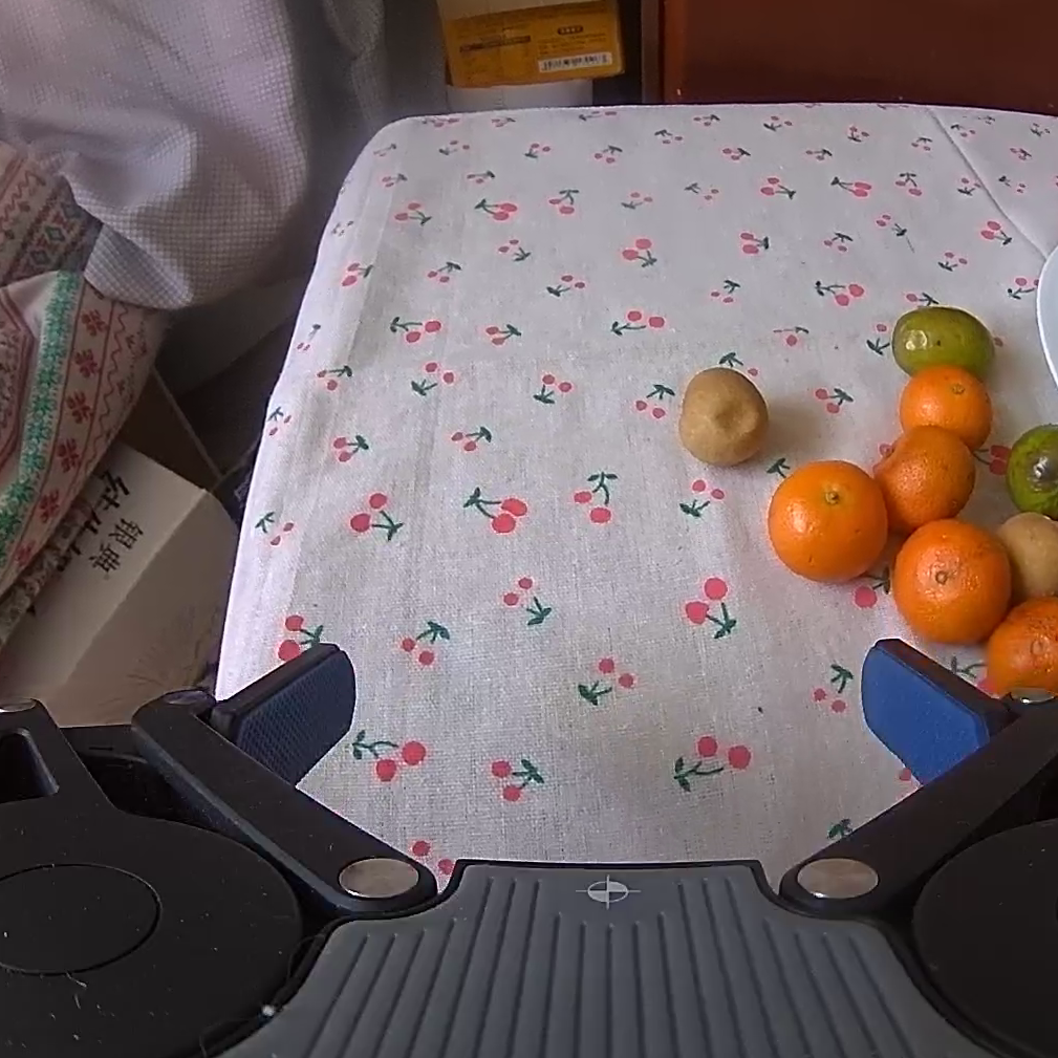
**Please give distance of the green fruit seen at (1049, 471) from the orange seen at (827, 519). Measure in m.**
Taking depth into account, the green fruit seen at (1049, 471) and the orange seen at (827, 519) are 0.071 m apart.

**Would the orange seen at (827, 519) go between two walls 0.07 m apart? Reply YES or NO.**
YES.

